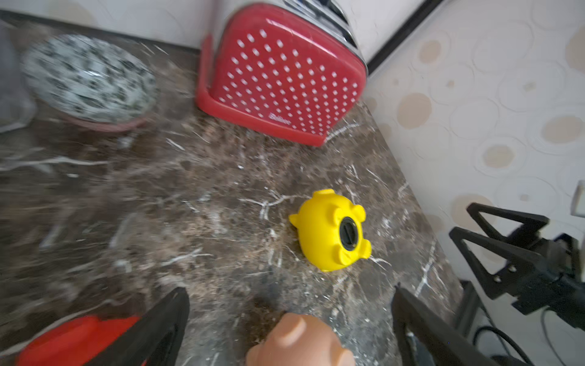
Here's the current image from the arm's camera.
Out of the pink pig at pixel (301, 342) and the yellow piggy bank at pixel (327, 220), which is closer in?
The pink pig.
